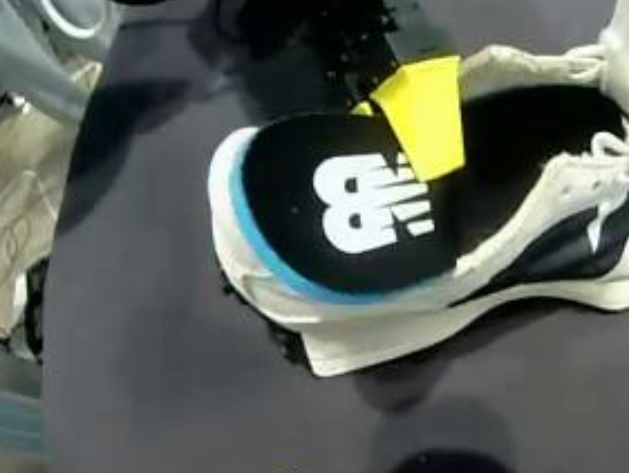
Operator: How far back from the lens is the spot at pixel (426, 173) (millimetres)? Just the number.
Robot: 146
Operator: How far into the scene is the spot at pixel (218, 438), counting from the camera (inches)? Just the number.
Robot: 9.2
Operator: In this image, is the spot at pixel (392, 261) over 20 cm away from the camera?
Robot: no
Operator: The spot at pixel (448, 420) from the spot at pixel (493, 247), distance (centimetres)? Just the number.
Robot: 10.9
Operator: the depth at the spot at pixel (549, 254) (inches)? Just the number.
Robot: 5.9
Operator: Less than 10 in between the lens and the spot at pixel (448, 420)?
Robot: yes
